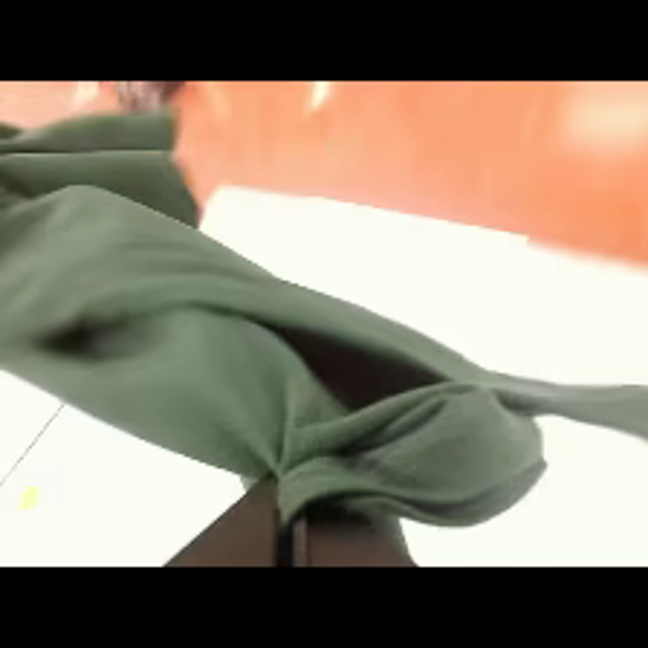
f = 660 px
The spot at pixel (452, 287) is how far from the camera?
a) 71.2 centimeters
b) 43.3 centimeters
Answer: a
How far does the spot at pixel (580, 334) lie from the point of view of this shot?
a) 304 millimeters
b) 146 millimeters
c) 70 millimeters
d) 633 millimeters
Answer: d
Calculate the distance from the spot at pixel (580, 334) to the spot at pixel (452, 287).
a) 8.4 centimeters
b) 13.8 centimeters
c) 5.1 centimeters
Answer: b
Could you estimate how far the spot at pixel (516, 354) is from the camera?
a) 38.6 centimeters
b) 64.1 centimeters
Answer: b
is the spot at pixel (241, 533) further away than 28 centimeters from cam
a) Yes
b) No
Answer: b
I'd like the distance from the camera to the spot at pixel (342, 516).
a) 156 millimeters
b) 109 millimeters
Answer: a
